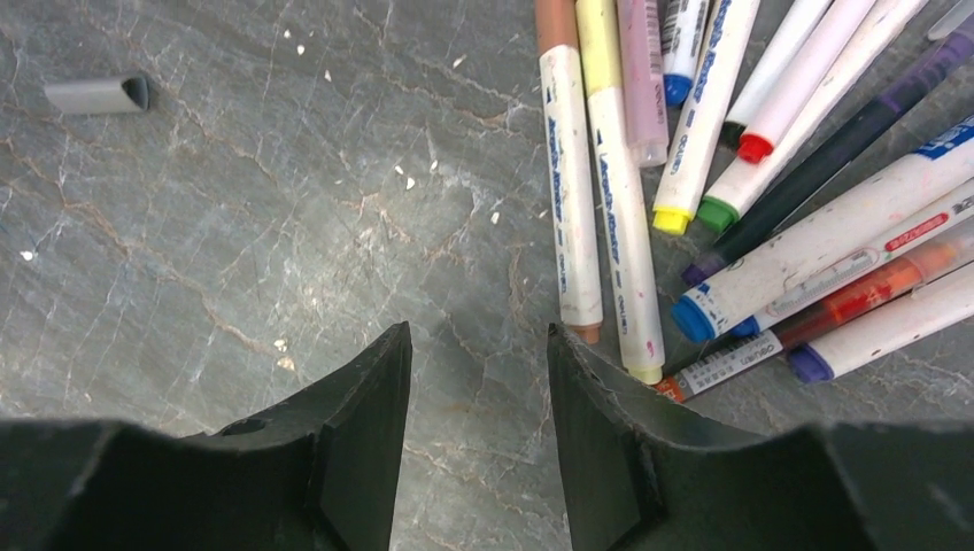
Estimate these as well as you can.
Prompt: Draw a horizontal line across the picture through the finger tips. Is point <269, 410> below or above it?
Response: below

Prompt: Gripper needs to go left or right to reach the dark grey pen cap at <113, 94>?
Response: left

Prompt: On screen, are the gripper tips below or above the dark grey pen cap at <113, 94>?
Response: below

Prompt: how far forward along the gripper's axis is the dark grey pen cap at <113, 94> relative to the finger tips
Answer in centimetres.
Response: 7.6 cm

